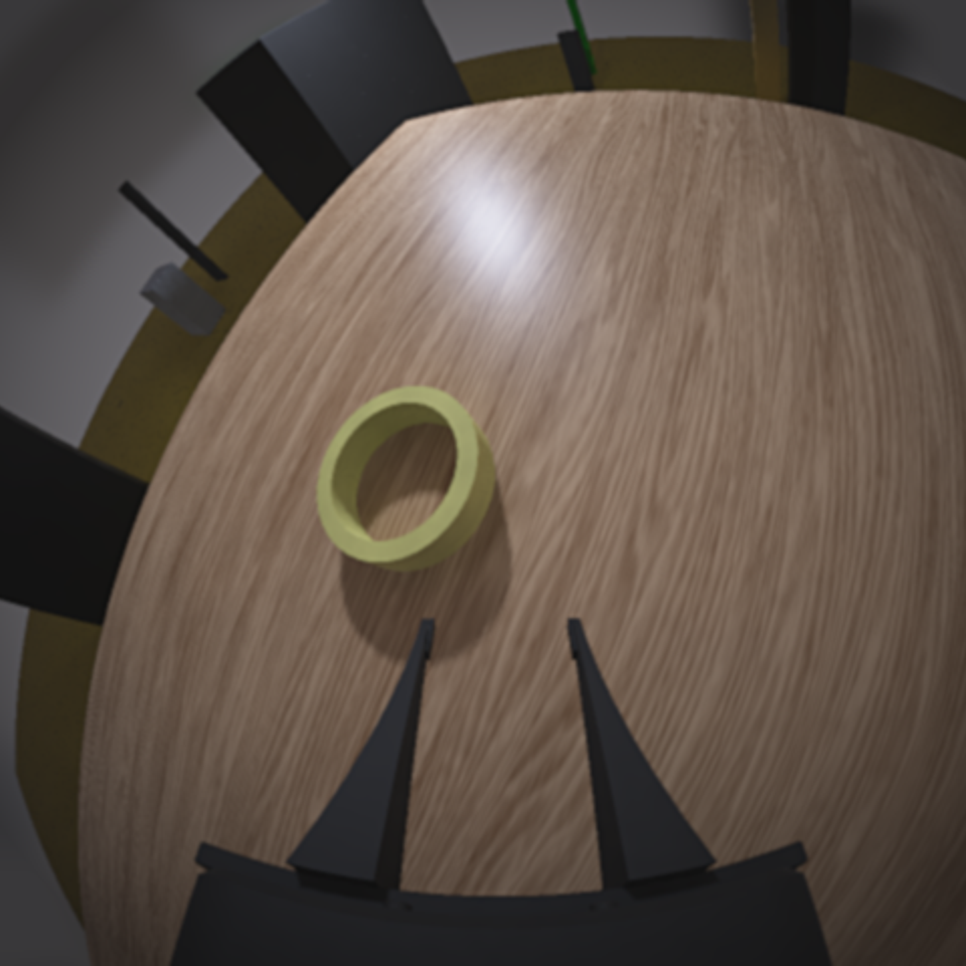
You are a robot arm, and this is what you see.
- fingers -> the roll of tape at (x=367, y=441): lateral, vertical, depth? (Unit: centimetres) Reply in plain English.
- 7.7 centimeters to the left, 1.4 centimeters up and 13.0 centimeters forward from the fingertips.
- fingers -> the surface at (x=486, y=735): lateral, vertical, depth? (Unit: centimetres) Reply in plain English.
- 0.6 centimeters to the left, 8.1 centimeters down and 0.7 centimeters forward from the fingertips.
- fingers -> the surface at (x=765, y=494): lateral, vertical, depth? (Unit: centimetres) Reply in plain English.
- 12.0 centimeters to the right, 2.0 centimeters up and 5.2 centimeters forward from the fingertips.
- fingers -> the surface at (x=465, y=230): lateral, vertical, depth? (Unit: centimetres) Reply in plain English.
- 2.8 centimeters to the left, 14.7 centimeters up and 26.4 centimeters forward from the fingertips.
